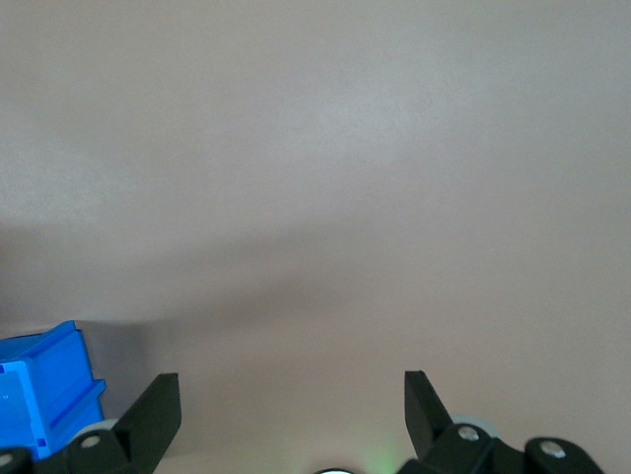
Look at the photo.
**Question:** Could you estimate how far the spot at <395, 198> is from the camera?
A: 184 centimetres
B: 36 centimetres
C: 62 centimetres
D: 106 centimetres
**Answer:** C

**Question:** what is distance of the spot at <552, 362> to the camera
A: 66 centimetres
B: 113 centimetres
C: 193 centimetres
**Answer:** A

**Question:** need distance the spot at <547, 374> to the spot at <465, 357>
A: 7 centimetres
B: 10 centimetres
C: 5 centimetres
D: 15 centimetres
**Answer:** D

